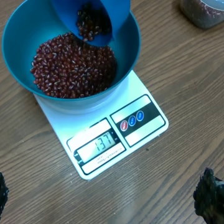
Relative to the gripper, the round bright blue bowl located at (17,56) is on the left.
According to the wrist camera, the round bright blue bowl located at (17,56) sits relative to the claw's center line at 2.3 centimeters up.
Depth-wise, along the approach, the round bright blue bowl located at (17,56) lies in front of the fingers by 19.6 centimeters.
